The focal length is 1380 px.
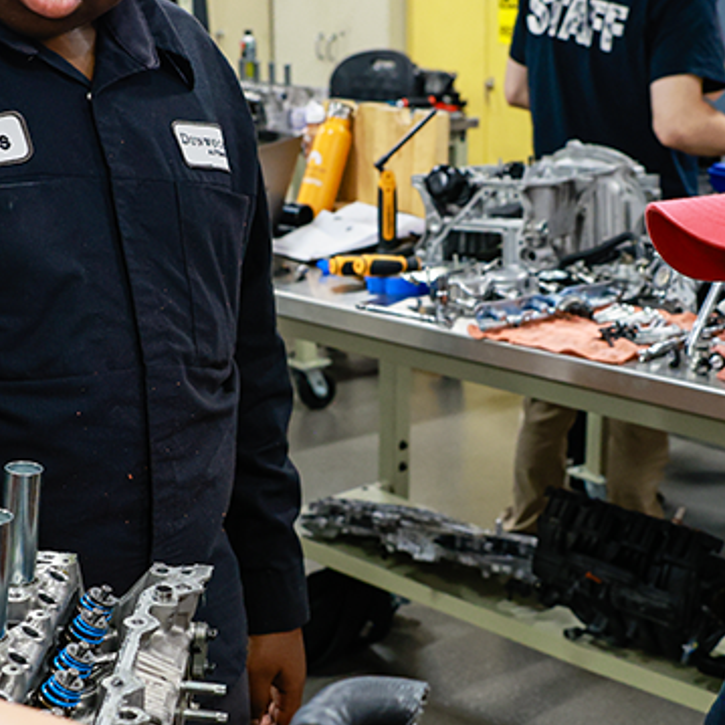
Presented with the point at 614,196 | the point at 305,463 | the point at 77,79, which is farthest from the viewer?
the point at 305,463

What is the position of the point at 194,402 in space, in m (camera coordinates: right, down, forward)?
(-0.18, 0.04, 1.48)

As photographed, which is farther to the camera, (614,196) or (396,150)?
(396,150)

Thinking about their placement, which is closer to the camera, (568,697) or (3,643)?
(3,643)

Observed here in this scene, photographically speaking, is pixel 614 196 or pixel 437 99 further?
pixel 437 99

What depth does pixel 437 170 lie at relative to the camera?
348cm

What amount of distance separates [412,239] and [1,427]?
2.60 meters

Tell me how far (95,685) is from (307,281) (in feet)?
8.49

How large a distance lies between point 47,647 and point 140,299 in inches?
19.4

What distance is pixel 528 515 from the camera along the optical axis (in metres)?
3.92

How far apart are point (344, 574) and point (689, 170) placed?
1.41m

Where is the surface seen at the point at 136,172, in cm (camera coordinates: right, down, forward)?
(-23, -20, 143)

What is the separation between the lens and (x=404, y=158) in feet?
14.1

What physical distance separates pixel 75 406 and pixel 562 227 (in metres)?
2.15

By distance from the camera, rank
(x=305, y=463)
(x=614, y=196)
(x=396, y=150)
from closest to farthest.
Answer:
1. (x=614, y=196)
2. (x=396, y=150)
3. (x=305, y=463)

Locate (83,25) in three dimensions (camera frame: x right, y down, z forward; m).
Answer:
(-0.29, -0.35, 1.44)

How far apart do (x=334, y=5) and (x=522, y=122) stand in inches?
65.5

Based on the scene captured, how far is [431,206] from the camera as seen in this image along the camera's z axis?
350 centimetres

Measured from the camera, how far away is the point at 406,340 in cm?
310

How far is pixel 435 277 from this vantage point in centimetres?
323

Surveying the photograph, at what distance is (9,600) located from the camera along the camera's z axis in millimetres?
1034

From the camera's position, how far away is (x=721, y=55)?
3.51m

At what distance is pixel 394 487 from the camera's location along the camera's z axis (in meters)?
3.70
